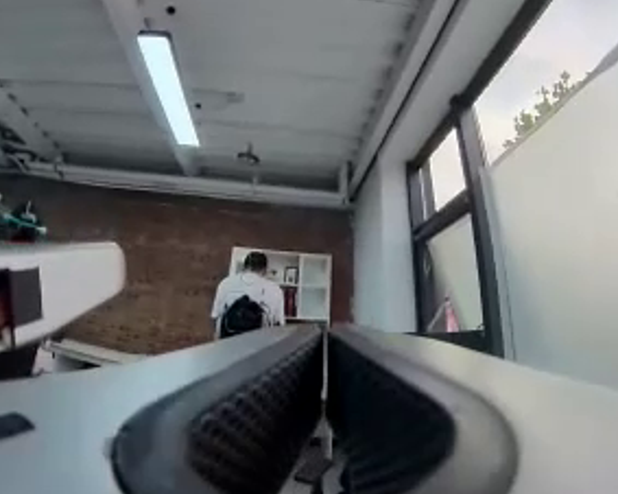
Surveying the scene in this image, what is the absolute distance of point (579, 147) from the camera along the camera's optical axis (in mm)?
1041

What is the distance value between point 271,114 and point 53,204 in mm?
2856

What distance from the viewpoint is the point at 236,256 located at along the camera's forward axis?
3.500m

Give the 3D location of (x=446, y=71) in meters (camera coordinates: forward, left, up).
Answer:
(1.626, -0.803, 0.994)

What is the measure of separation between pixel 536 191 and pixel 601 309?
1.992 feet

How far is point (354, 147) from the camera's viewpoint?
308.4 cm

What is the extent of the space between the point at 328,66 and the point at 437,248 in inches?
61.03

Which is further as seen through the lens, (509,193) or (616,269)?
(509,193)

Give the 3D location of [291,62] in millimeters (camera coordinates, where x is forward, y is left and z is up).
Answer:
(2011, 132, 1247)

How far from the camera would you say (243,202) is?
11.963ft

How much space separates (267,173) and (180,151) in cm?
108.5

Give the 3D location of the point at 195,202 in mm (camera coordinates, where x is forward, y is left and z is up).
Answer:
(3585, 1271, 469)

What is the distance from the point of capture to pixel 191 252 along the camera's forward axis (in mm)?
3456

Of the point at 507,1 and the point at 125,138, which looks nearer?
the point at 507,1

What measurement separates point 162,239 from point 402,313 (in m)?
2.529

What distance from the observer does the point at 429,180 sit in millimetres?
2569

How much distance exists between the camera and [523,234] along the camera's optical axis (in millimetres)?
1449

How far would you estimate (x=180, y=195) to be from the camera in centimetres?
357.3

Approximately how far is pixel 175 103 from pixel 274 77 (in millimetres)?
732

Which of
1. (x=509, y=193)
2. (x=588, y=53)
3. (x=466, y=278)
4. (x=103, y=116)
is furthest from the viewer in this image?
(x=103, y=116)

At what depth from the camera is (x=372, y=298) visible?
2.812 metres

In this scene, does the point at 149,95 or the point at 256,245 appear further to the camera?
the point at 256,245

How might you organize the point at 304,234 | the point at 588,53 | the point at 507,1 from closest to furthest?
the point at 588,53, the point at 507,1, the point at 304,234
